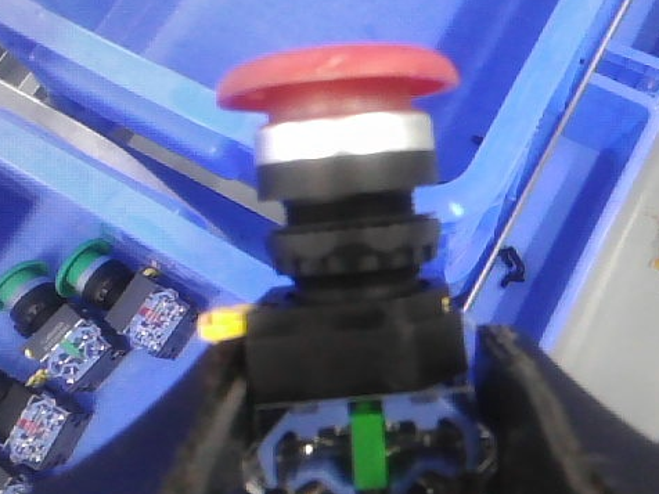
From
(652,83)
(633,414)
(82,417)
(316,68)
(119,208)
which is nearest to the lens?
(316,68)

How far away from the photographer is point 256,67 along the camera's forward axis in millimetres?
96

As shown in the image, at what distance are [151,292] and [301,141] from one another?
30.3 cm

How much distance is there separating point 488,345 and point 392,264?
0.021 m

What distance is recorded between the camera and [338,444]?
3.92 inches

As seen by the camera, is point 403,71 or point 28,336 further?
point 28,336

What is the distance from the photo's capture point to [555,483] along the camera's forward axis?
79mm

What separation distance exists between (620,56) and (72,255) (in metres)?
0.709

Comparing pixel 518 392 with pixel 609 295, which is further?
pixel 609 295

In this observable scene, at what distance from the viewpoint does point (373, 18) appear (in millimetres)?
451

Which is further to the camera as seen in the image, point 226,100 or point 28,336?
point 28,336

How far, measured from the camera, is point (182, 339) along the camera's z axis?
15.45 inches

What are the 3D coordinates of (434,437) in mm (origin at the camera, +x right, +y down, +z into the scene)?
(15, 28, 101)

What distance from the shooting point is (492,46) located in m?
0.434

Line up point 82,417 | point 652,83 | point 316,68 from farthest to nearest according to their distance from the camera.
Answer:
point 652,83
point 82,417
point 316,68

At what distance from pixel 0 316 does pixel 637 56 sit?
0.751 m

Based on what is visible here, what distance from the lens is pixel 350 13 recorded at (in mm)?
453

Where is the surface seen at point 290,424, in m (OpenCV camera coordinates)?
(-0.006, 0.026, 0.101)

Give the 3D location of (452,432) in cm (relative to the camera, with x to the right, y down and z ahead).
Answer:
(1.8, 2.7, 10.1)

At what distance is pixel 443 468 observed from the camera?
10.0cm

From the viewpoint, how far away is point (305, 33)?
453 millimetres

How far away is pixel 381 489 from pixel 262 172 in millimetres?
49

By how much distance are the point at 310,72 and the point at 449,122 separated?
34.8 centimetres
